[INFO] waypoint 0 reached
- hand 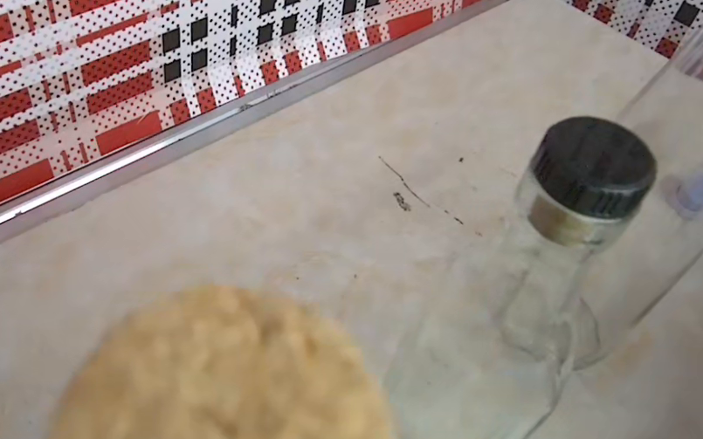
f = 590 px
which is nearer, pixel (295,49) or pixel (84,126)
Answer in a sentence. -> Pixel (84,126) is closer to the camera.
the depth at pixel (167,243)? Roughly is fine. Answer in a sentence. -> It's about 45 cm away.
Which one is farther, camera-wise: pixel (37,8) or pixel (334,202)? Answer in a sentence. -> Pixel (334,202), it's more distant.
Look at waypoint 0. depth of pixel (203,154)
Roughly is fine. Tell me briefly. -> Around 52 cm.
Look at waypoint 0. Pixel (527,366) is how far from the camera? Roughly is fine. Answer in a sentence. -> Its depth is about 23 cm.
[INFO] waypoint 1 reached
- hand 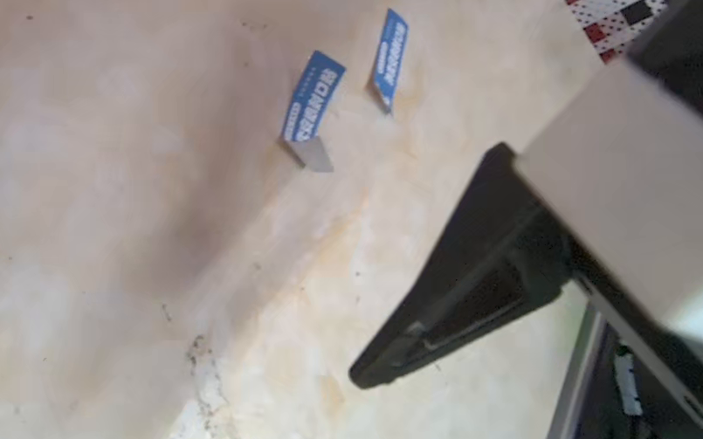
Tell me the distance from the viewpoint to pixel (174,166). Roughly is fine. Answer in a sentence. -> Pixel (174,166) sits about 25 cm away.
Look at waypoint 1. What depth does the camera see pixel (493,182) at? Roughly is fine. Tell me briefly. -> Approximately 18 cm.
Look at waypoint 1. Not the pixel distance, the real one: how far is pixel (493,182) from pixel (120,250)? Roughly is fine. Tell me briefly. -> About 14 cm apart.
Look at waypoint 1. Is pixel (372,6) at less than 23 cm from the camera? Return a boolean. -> false
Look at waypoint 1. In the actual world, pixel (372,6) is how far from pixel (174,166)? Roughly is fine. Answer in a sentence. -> My estimate is 19 cm.
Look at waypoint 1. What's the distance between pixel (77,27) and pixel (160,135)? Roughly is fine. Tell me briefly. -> Straight line: 6 cm.
